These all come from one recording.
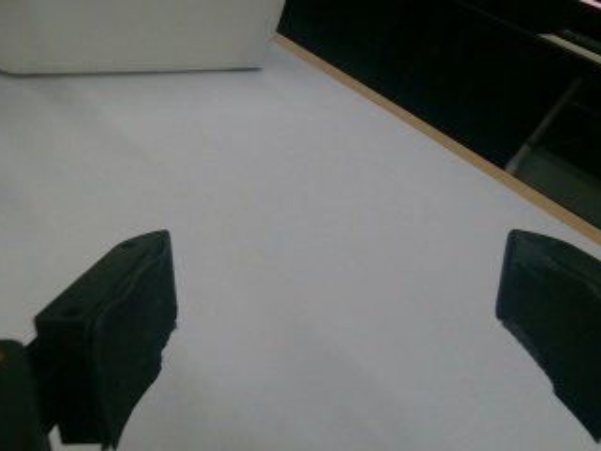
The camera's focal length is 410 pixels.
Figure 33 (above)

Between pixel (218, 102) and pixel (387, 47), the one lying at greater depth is pixel (387, 47).
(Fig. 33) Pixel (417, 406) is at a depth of 19.1 centimetres.
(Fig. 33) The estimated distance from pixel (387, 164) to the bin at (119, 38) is 25.1 centimetres.
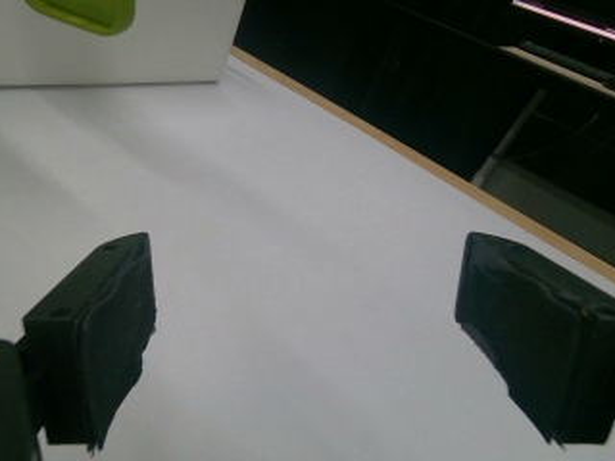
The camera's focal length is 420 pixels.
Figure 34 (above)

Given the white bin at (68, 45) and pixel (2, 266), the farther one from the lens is the white bin at (68, 45).
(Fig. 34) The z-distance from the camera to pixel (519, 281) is 8.2 centimetres.
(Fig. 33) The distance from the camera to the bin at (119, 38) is 32.6 centimetres.
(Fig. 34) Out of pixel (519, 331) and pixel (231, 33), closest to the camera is pixel (519, 331).
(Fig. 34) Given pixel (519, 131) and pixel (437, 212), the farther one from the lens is pixel (519, 131).
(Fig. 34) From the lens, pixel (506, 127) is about 172.6 centimetres away.
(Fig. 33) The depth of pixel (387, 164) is 37.9 centimetres.
